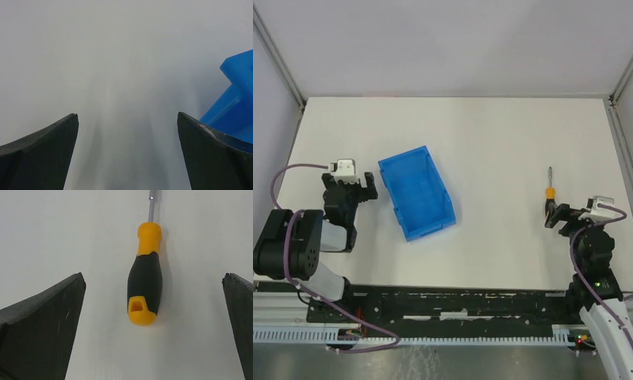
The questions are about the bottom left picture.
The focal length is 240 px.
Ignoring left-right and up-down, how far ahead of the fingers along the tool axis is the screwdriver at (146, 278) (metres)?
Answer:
Approximately 0.039 m.
